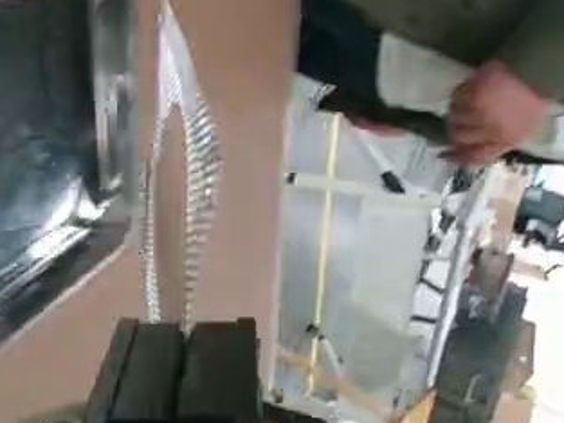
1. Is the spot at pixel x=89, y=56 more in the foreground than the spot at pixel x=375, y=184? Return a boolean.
true
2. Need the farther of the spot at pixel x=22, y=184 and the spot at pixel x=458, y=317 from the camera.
the spot at pixel x=458, y=317
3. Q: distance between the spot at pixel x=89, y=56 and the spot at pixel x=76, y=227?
10.3 cm
